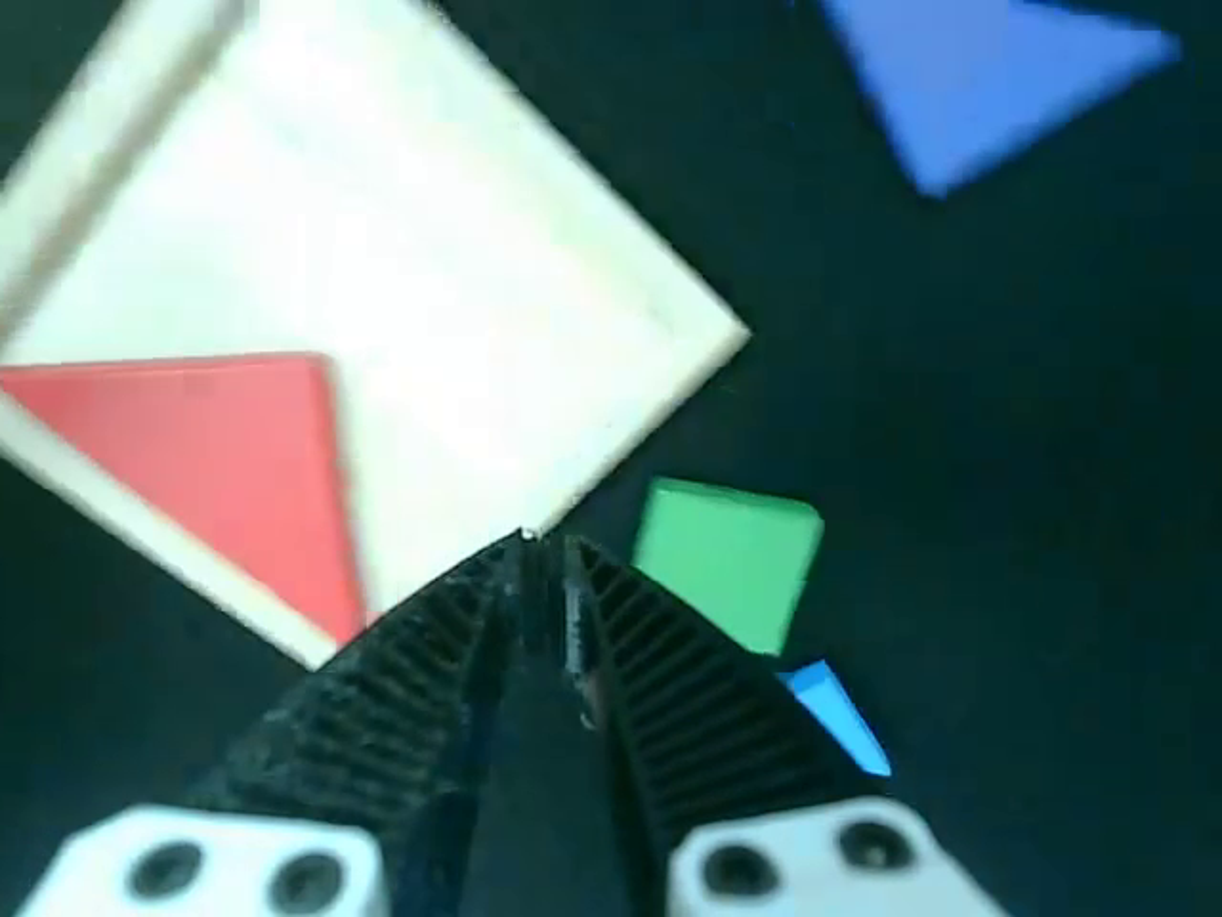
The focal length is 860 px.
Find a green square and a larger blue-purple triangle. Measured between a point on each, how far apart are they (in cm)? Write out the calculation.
Green square: pixel (726, 554), depth ≈ 18.9 cm
Larger blue-purple triangle: pixel (984, 79), depth ≈ 15.7 cm
Difference across the image ≈ 9.9 cm
Depth difference = 18.9 - 15.7 = 3.2 cm
Distance = sqrt(difference across the image^2 + depth difference^2) = sqrt(9.9^2 + 3.2^2) = 10.4 cm
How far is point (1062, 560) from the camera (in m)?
0.200
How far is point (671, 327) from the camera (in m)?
0.178
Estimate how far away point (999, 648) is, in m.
0.208
